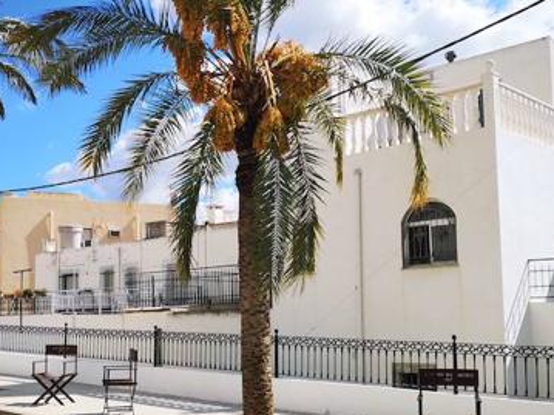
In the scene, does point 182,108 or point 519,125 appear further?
point 519,125

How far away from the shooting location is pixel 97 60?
1048 cm

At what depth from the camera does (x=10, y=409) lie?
1312 centimetres

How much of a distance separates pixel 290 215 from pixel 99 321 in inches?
540

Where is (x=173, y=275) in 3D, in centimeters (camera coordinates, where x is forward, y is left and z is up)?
(2507, 330, -217)

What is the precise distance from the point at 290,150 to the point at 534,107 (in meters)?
6.18

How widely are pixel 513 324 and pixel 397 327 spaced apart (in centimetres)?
217

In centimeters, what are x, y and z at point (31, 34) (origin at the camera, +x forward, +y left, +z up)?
(1022, 318, 224)

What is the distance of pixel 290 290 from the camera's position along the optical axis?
16442mm

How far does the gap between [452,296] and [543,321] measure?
5.15 feet

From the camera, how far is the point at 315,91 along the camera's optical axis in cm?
1022

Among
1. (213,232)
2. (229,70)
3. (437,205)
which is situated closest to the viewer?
(229,70)

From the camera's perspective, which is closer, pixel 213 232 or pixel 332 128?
pixel 332 128

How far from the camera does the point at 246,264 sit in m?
9.98

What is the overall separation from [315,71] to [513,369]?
608cm

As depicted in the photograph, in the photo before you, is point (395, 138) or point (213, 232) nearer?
point (395, 138)

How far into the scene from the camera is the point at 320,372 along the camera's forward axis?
47.3ft

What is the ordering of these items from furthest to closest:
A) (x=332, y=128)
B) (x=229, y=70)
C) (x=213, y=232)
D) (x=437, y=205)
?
(x=213, y=232) → (x=437, y=205) → (x=332, y=128) → (x=229, y=70)

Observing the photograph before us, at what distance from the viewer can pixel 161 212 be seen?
4444cm

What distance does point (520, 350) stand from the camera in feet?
40.4

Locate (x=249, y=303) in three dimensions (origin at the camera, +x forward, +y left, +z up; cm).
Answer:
(990, 35, -121)

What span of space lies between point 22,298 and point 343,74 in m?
21.5

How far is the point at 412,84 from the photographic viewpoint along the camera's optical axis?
32.9 feet
